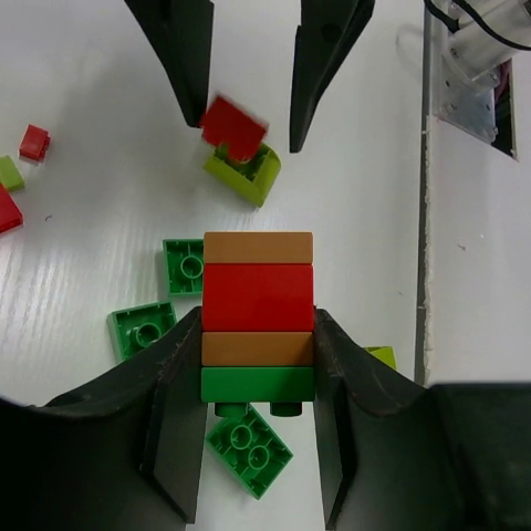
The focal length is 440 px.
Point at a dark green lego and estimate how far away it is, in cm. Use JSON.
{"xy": [243, 443], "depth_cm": 23.9}
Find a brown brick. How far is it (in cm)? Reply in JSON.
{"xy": [226, 349], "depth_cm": 12.1}
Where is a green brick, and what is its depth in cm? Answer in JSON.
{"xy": [224, 384], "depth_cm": 12.0}
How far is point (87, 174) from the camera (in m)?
0.247
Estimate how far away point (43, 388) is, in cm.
21.6
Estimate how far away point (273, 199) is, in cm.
30.5
